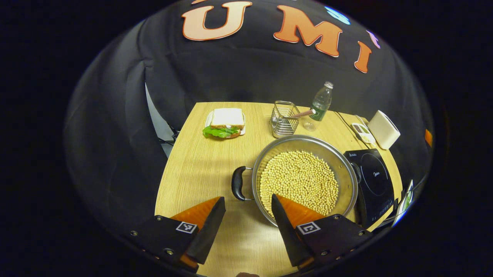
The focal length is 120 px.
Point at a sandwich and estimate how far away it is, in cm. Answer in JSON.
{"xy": [226, 125], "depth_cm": 35.1}
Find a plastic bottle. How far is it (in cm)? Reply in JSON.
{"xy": [322, 100], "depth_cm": 33.0}
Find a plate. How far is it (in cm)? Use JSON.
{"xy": [242, 133], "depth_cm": 38.3}
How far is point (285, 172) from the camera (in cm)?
29.1
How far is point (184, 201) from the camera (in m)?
0.224
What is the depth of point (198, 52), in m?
0.389
